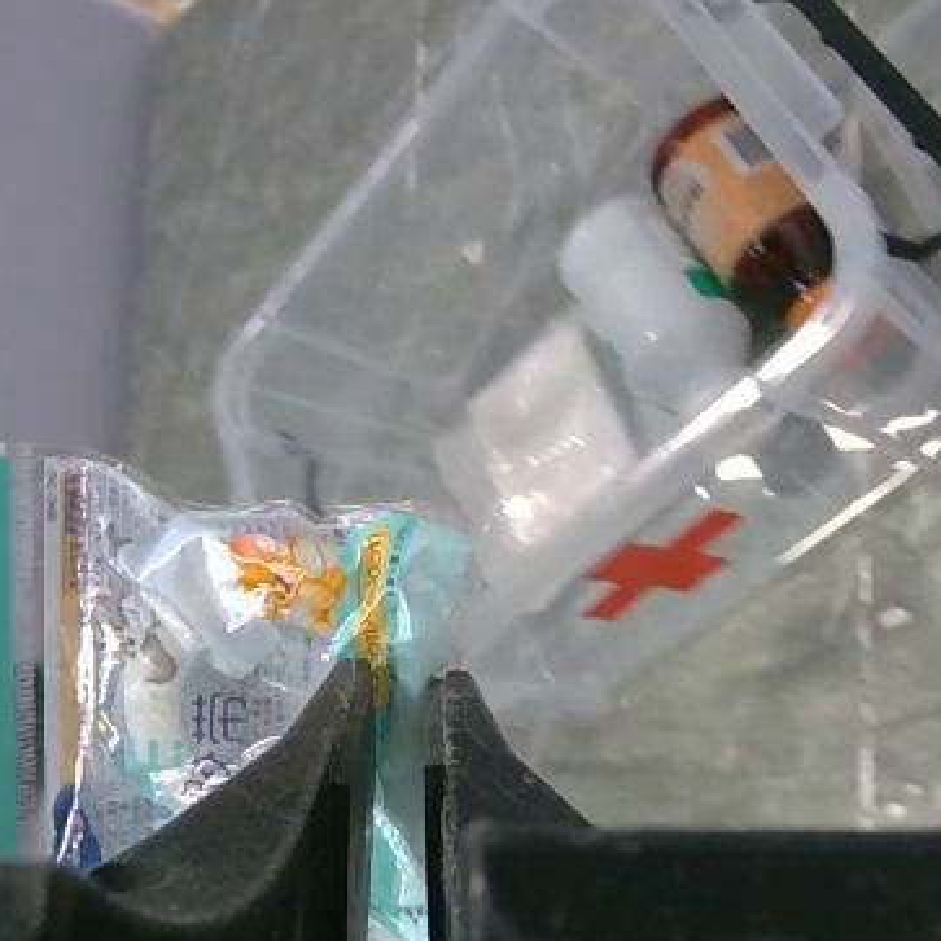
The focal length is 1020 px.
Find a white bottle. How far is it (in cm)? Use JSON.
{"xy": [680, 338], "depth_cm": 34.3}
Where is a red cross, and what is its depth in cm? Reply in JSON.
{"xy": [641, 566], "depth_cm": 30.6}
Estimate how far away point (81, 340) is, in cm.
70.5
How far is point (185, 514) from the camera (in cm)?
15.4
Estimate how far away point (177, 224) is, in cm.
68.1
